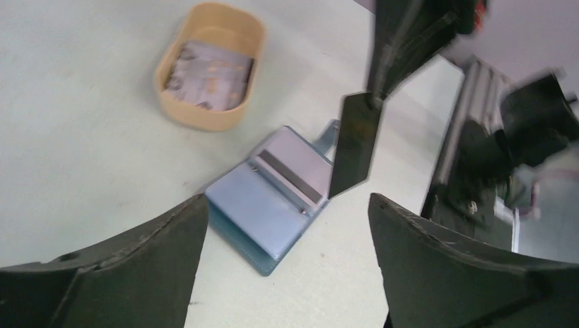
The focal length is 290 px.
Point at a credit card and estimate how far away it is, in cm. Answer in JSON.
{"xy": [354, 147], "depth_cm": 22.1}
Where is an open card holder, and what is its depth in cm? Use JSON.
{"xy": [263, 205], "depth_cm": 30.7}
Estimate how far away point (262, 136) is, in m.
0.36
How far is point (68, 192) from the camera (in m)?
0.27
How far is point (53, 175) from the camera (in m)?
0.27
